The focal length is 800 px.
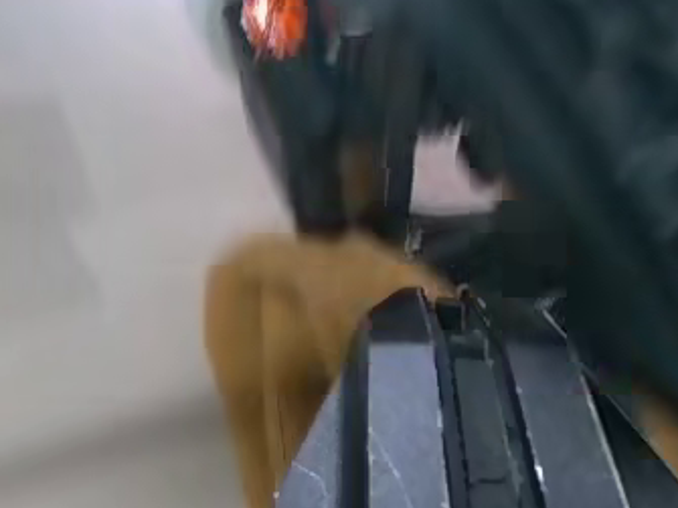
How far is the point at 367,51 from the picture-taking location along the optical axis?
0.114 metres

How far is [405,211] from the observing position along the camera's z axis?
0.144m

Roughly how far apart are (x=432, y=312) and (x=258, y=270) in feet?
0.166

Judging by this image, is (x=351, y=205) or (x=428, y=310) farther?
(x=351, y=205)

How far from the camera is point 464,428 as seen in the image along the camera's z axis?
0.068 metres

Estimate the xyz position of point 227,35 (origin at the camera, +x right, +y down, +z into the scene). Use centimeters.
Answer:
(-1.9, -3.7, 13.5)

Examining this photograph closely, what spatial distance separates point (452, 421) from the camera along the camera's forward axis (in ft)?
0.225

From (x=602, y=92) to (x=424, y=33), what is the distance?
0.026m

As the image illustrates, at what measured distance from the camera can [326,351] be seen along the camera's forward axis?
106mm

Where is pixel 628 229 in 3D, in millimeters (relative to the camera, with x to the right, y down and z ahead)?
(29, -2, 80)

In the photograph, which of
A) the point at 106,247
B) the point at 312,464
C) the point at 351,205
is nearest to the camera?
the point at 312,464

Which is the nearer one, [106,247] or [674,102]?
[674,102]

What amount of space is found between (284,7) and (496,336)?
0.068m

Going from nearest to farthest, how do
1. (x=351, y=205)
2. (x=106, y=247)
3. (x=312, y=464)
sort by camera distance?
(x=312, y=464), (x=351, y=205), (x=106, y=247)

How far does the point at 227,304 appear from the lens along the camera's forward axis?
0.440 ft

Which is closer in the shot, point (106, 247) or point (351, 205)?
point (351, 205)

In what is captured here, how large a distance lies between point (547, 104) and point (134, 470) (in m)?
0.103

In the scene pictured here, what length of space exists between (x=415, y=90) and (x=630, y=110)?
1.51 inches

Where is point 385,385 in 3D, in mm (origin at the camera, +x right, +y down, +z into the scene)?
(4, 12, 71)

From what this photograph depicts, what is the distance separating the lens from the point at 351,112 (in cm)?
12.6

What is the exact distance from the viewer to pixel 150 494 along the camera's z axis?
146 mm

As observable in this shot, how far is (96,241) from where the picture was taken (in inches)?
6.76
